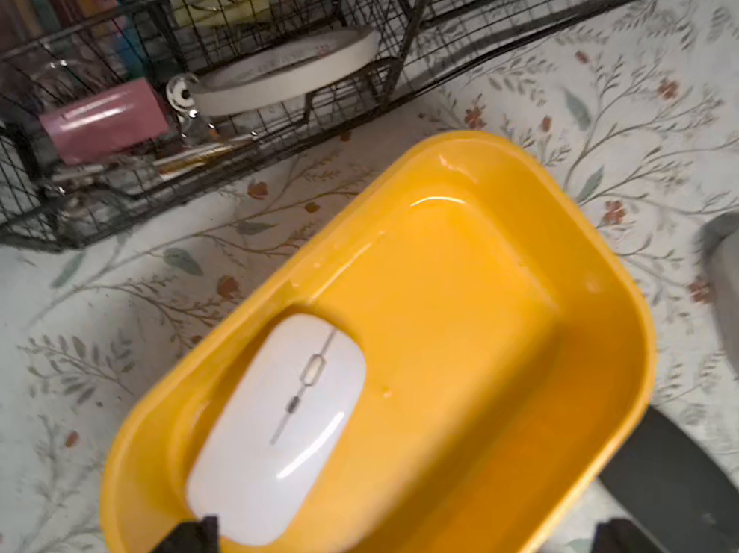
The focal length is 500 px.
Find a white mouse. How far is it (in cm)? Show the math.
Pixel: (277, 426)
Endpoints: (228, 402), (328, 459)
Size in pixels = √((328 − 228)² + (459 − 402)²) = 115 px
Physical size ≈ 5.6 cm
Distance from the camera = focal length × physical size ÷ size in pixels = 500 × 5.6 ÷ 115 = 24.3 cm
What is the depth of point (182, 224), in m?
0.269
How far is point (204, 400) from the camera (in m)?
0.261
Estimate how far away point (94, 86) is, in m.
0.223
